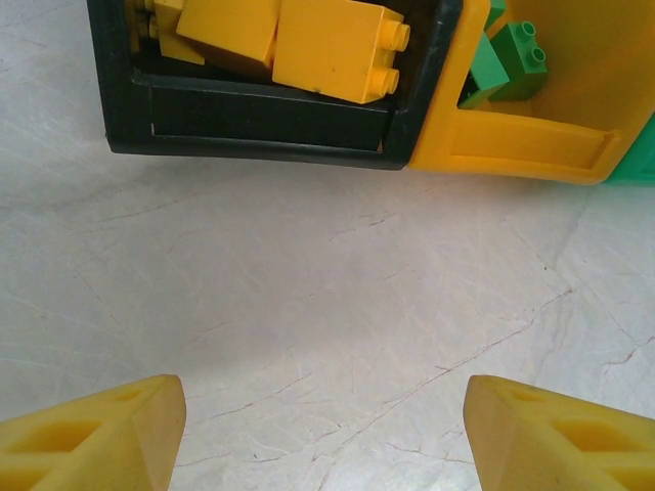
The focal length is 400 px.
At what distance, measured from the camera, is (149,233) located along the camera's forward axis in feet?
0.546

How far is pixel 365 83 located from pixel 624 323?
0.720ft

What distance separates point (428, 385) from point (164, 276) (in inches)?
5.11

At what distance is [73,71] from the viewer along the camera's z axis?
6.73 inches

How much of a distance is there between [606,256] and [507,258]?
3.08 inches

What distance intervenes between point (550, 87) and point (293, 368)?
218 millimetres

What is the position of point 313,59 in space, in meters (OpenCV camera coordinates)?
(-0.003, -0.068, 0.146)

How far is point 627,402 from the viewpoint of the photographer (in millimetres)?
226

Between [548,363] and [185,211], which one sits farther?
[548,363]

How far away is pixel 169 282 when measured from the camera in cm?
16.5

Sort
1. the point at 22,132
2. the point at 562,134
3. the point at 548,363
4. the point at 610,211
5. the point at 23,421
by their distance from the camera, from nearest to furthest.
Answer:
the point at 23,421, the point at 22,132, the point at 562,134, the point at 548,363, the point at 610,211

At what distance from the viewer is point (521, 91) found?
23.5cm

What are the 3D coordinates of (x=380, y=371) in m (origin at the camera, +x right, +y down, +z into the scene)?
(0.027, 0.057, 0.184)

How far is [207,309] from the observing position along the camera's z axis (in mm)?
167

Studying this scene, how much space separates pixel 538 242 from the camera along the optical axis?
0.232 m

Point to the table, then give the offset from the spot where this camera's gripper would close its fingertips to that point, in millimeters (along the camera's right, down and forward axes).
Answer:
(328, 286), offset (2, -17, 93)

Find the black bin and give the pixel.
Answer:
(266, 123)

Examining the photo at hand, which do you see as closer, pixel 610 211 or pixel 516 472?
pixel 516 472

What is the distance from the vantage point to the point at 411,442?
18.2 centimetres
